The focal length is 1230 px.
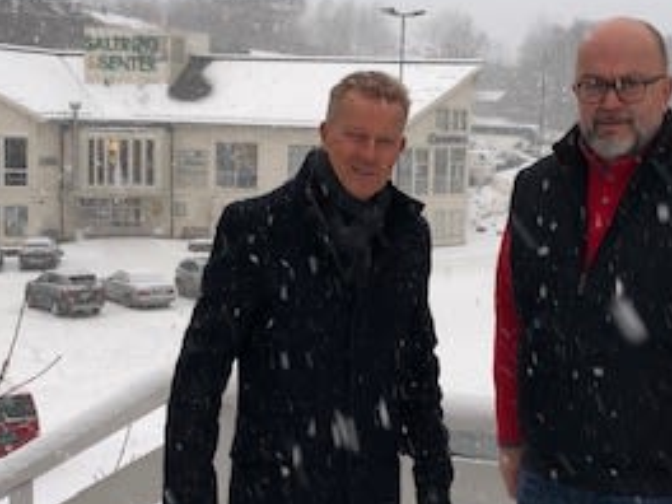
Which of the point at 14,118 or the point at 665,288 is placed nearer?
the point at 665,288

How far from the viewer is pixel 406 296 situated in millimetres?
3032

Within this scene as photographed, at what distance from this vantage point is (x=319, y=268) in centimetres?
290

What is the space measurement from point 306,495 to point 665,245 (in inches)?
40.5

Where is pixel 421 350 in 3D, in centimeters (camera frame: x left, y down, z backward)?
(-22, 25, -314)

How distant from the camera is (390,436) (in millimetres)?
3012

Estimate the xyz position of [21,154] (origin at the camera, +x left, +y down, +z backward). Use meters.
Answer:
(10.28, -3.19, -40.87)

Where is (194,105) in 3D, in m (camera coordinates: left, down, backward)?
(4.83, -5.01, -42.60)

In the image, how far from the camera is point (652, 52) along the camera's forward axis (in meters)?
2.90

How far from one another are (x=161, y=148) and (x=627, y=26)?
130 feet

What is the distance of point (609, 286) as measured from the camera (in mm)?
2885

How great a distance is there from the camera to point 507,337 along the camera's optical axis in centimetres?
329

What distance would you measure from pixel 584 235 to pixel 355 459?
781 mm

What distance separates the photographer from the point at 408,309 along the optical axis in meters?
3.05

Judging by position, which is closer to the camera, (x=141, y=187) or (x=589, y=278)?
(x=589, y=278)

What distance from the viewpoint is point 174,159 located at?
42204mm

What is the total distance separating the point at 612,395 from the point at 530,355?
0.97ft

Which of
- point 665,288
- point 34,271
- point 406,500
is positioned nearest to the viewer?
point 665,288

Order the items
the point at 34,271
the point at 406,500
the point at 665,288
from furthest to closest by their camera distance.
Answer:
the point at 34,271
the point at 406,500
the point at 665,288

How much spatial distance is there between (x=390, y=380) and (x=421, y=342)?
0.17 m

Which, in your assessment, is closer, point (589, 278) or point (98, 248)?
point (589, 278)

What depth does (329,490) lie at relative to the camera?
2916 mm

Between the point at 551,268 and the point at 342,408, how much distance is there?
63 cm
